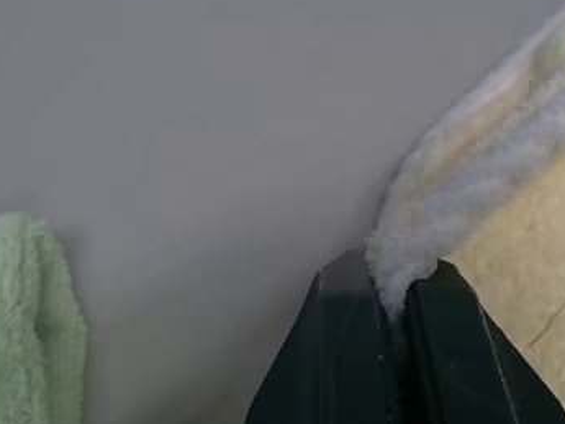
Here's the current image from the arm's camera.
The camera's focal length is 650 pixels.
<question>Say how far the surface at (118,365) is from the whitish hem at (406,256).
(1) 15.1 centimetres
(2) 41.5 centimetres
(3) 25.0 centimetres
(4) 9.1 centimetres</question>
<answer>4</answer>
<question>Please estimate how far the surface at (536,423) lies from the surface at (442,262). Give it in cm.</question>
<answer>2.5 centimetres</answer>
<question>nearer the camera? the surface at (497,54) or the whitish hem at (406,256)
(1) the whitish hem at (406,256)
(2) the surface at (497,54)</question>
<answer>1</answer>
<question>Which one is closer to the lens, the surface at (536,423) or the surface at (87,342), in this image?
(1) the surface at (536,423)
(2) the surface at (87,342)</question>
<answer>1</answer>
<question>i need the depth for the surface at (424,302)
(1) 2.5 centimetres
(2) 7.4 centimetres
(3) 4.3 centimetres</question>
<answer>2</answer>
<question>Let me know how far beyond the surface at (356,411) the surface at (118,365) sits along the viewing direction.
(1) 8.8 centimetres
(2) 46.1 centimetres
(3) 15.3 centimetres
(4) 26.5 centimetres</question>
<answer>1</answer>
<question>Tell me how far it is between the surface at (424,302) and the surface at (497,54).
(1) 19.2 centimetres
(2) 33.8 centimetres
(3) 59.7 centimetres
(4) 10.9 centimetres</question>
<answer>4</answer>
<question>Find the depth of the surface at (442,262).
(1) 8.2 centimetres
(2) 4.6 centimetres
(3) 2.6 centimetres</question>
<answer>1</answer>
